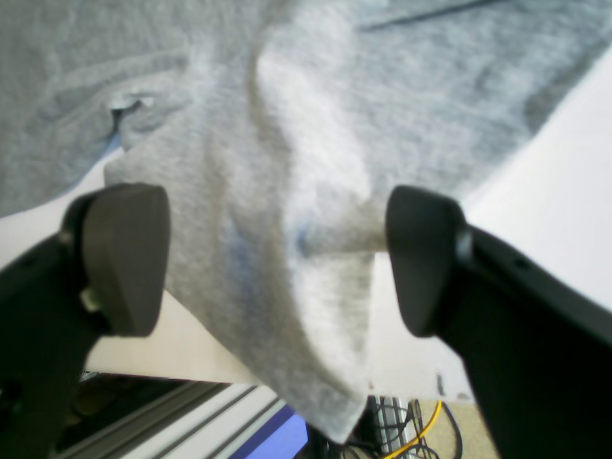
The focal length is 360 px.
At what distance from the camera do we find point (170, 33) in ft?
0.62

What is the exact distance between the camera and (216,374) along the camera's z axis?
0.18m

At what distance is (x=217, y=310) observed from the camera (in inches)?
7.08

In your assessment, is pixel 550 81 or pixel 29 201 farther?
pixel 29 201

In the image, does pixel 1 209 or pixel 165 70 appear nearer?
pixel 165 70

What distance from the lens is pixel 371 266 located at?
14.9 centimetres

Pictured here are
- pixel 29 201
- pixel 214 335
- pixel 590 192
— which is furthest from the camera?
pixel 29 201

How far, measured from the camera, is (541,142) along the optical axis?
0.12m

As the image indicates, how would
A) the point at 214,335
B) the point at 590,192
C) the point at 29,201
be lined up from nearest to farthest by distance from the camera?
the point at 590,192 < the point at 214,335 < the point at 29,201

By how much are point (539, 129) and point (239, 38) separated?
13.2 centimetres

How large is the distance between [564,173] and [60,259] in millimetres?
142

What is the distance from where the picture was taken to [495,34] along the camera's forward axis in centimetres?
12.8

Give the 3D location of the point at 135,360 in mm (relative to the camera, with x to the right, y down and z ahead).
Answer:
(-103, 79, 208)

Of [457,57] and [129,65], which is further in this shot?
[129,65]

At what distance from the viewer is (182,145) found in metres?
0.18

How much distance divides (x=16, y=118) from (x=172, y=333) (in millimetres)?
214

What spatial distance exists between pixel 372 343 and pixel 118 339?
158 millimetres

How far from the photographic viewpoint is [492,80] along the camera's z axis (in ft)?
0.42

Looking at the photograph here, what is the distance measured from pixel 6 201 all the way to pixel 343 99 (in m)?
0.28

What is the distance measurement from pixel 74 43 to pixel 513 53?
252mm

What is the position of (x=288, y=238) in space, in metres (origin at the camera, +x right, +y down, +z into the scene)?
(-0.008, 0.004, 0.153)

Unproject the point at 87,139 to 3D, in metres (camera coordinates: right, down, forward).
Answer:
(-0.139, -0.057, 0.216)

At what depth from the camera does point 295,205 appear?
15.2cm
